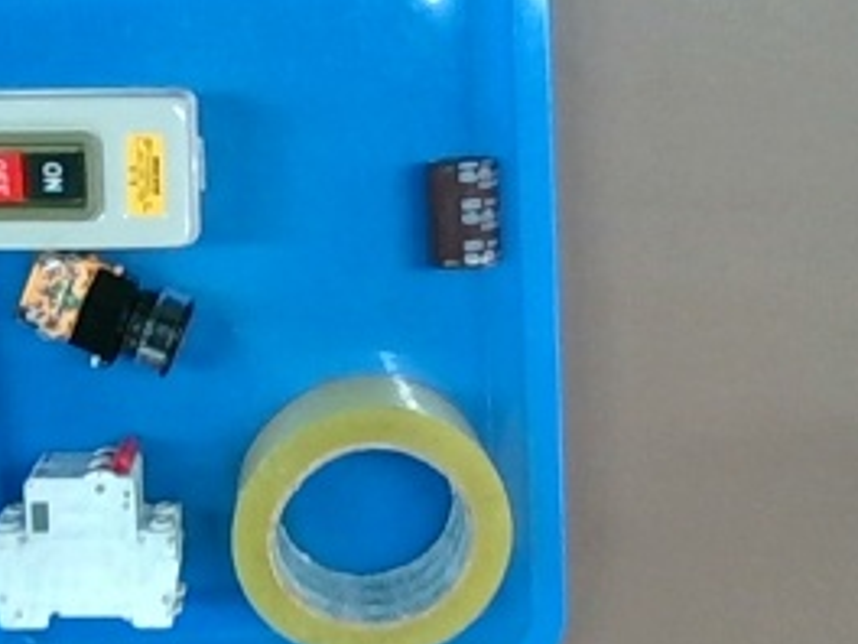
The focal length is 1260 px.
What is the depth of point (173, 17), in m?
0.502
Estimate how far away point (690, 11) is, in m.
0.501
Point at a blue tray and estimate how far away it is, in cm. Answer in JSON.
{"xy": [355, 34], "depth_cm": 50.3}
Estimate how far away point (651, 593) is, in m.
0.567
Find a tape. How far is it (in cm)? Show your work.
Pixel: (391, 616)
Endpoints: (235, 517), (508, 517)
Span in pixels = 508 - 235 = 273 px
Actual span: about 10.9 cm
Distance from the camera = focal length * actual span / span in pixels = 1260 * 10.9 / 273 = 50.3 cm
